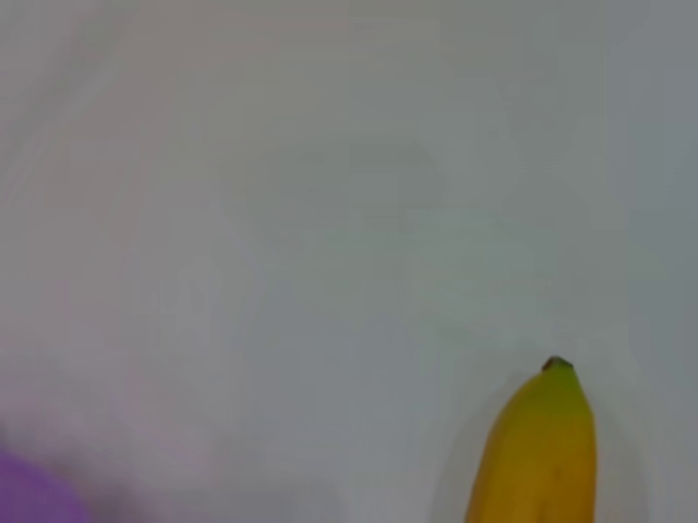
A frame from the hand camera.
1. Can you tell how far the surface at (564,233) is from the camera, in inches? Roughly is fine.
approx. 11 inches
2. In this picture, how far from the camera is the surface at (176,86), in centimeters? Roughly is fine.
approx. 35 centimeters
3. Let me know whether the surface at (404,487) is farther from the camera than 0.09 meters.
yes
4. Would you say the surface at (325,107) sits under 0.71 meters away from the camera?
yes
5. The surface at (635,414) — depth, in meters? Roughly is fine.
approx. 0.23 meters
